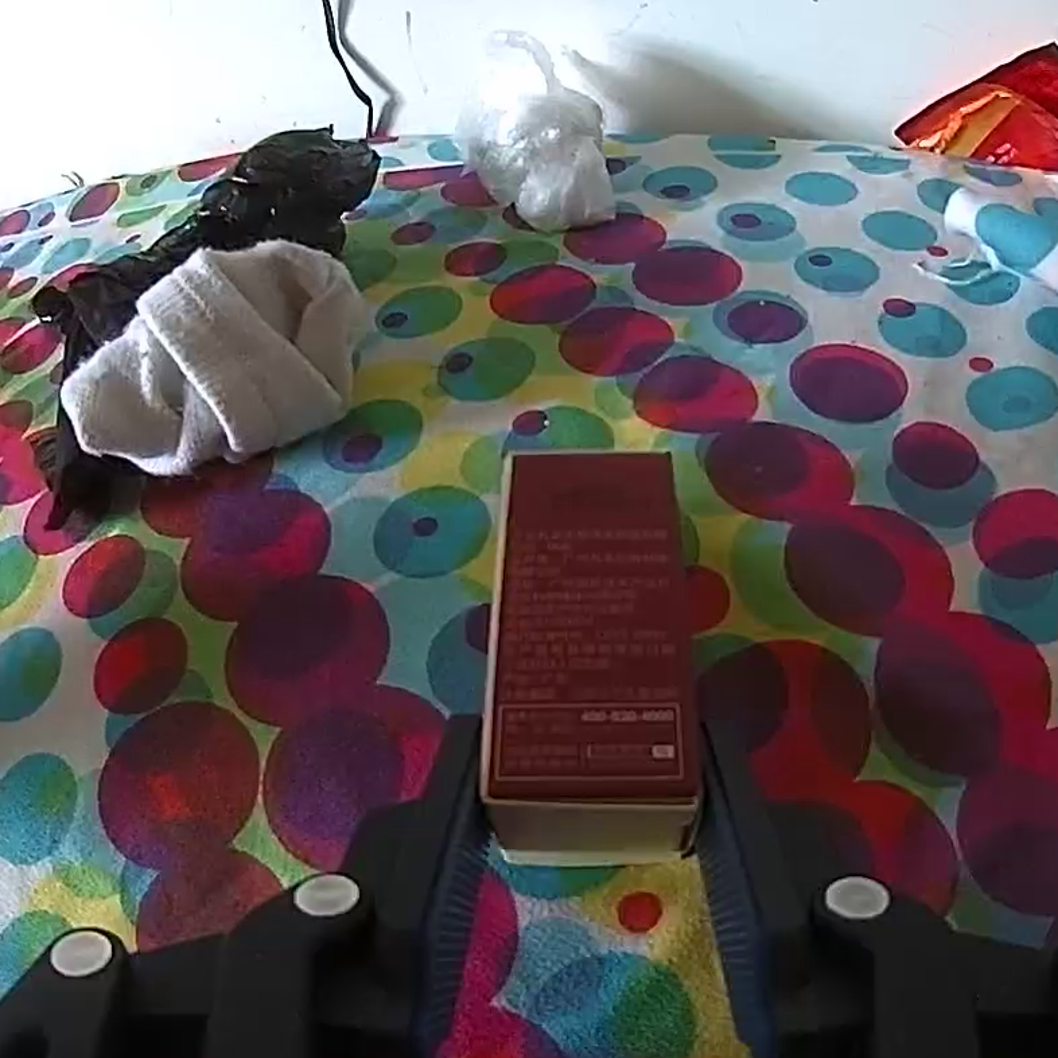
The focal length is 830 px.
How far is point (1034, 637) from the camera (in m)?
0.138
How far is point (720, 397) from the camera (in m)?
0.187
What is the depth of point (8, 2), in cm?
24.7
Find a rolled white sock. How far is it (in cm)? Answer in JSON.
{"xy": [228, 382], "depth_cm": 15.8}
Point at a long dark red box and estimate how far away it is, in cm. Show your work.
Location: (591, 614)
Edges: (487, 658), (692, 658)
Apparent size = 692 - 487 = 205 px
Real size: about 2.8 cm
Depth = focal length * real size / apparent size = 830 * 2.8 / 205 = 11.3 cm
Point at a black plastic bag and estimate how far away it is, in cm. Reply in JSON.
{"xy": [281, 194], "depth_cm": 19.8}
